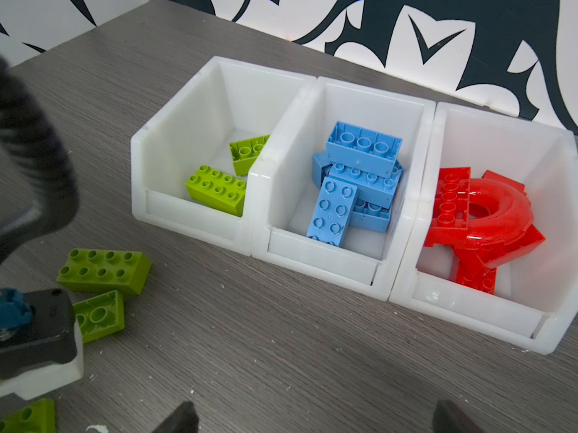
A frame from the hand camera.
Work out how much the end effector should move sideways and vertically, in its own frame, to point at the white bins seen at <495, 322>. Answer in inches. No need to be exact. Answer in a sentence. You'd move 5 inches right and 2 inches down.
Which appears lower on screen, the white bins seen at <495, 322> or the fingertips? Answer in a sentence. The fingertips are lower in the image.
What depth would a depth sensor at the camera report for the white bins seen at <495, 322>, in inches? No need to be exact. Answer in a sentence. It's about 8 inches away.
